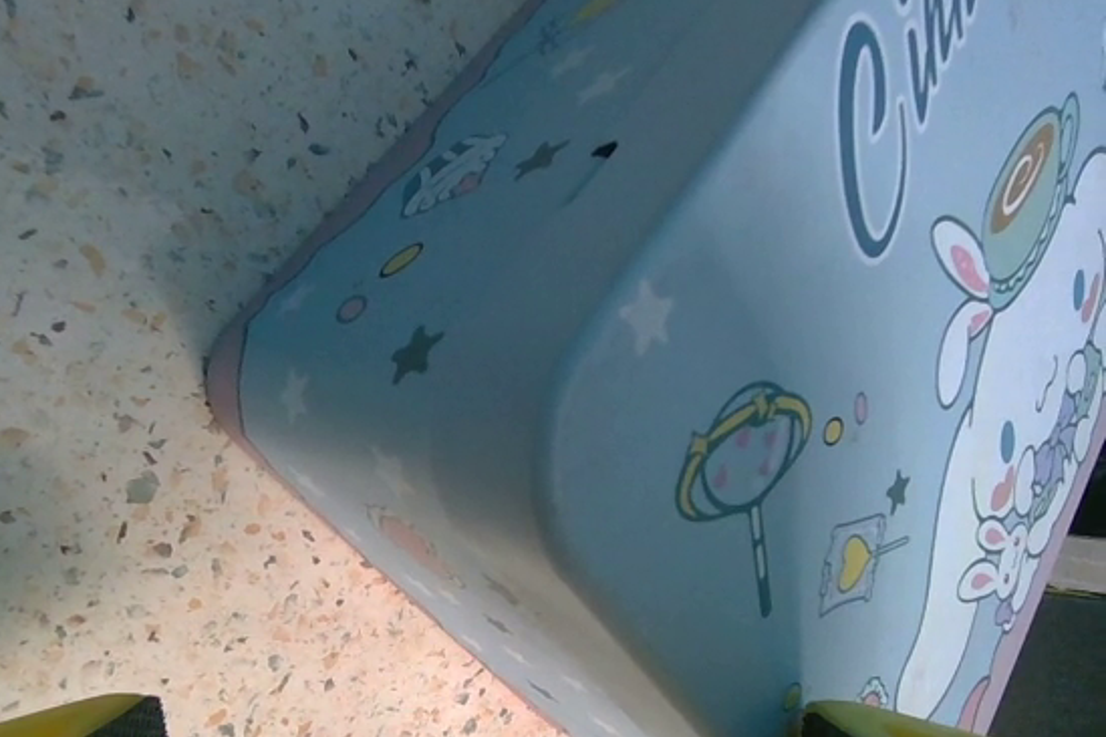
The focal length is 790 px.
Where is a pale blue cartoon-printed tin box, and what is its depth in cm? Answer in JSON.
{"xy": [687, 365], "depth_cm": 7.1}
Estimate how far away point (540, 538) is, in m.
0.065
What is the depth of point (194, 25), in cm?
10.9
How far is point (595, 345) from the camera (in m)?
0.063
